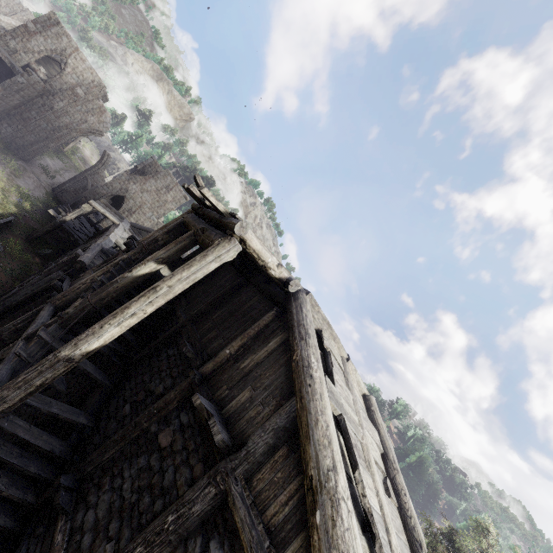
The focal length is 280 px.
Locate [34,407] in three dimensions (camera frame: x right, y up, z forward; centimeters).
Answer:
(-506, -274, 578)

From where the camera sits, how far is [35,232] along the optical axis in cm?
1944

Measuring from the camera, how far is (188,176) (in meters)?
76.1

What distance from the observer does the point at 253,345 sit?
6.23 m

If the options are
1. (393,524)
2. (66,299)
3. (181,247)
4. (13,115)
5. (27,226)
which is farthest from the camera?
(13,115)

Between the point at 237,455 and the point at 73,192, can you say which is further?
the point at 73,192

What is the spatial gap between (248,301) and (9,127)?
32.3m

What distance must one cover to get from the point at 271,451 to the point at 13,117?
3575 centimetres

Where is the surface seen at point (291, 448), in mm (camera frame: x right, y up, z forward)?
(222, -2525, 4051)

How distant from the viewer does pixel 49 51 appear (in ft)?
81.3

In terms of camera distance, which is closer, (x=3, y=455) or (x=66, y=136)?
(x=3, y=455)

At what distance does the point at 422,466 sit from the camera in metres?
39.8

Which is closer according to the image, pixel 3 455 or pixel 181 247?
pixel 3 455

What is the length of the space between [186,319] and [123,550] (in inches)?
203

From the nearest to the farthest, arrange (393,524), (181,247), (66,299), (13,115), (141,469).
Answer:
1. (141,469)
2. (393,524)
3. (181,247)
4. (66,299)
5. (13,115)

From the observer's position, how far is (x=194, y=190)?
24.9ft

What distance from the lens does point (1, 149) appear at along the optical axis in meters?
24.3

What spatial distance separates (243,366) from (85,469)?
3.55m

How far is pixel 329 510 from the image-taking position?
124 inches

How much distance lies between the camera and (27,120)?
83.2ft

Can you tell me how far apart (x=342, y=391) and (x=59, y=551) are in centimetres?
547

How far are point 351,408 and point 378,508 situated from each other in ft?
5.85

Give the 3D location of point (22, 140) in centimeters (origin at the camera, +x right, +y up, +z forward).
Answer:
(-2378, 1276, 2592)
